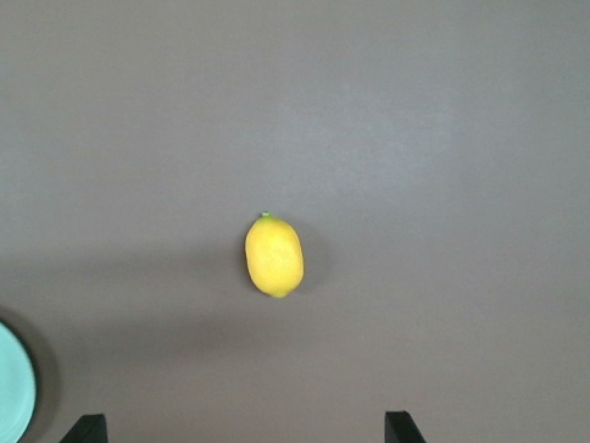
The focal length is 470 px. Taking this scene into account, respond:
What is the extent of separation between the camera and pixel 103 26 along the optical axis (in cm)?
52.3

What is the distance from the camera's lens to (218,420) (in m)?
0.552

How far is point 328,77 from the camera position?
531 millimetres

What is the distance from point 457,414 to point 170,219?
0.411m

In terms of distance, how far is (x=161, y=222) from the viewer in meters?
0.537

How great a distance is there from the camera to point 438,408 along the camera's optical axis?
55.6cm

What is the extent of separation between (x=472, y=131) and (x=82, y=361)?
525 millimetres

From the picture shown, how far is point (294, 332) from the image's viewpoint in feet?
1.797

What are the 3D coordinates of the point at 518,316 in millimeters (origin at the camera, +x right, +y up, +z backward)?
(261, -111, -551)

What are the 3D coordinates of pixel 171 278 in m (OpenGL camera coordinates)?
(-0.144, -0.067, -0.541)

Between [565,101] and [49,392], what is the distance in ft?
2.248

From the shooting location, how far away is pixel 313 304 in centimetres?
54.6

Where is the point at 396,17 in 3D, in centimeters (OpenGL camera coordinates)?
(11.1, 22.1, -52.9)

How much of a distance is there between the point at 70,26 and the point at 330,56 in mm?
290

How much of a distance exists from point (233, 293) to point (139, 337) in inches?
4.88

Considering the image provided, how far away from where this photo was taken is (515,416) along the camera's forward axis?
0.558 meters

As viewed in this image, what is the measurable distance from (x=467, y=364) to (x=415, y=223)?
0.586 ft

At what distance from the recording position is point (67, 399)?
1.793ft
